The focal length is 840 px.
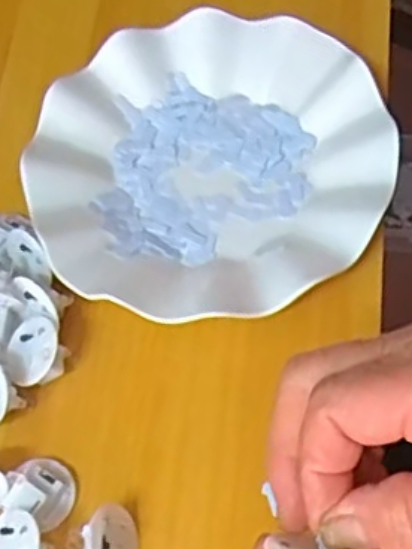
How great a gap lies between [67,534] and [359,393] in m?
0.180

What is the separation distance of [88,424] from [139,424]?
0.024 meters

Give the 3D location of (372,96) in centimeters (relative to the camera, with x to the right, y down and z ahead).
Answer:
(8.7, -9.3, 44.4)

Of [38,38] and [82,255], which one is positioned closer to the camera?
[82,255]

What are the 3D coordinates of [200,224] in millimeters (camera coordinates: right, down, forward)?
(-2, -25, 438)

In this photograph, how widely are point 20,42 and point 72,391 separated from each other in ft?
0.750

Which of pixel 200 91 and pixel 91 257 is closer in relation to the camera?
pixel 91 257

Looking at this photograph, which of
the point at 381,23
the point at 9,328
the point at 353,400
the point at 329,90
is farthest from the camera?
the point at 381,23

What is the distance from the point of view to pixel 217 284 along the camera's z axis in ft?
1.349

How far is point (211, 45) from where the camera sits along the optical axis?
483 mm

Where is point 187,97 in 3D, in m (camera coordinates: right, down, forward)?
(-0.010, -0.097, 0.478)

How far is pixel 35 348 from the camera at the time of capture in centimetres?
39.7

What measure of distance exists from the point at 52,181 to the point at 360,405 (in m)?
0.250

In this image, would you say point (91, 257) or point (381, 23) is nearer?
point (91, 257)

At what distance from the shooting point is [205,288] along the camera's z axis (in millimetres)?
409

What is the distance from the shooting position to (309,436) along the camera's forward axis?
256 mm

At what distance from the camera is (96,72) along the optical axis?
0.476 metres

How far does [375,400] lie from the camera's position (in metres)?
0.242

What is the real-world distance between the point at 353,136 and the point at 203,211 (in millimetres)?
87

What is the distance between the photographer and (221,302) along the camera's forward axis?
403mm

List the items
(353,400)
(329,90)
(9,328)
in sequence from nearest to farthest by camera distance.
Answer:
1. (353,400)
2. (9,328)
3. (329,90)

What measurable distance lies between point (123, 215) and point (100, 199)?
15 millimetres

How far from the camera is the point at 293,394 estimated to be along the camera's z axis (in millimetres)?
273
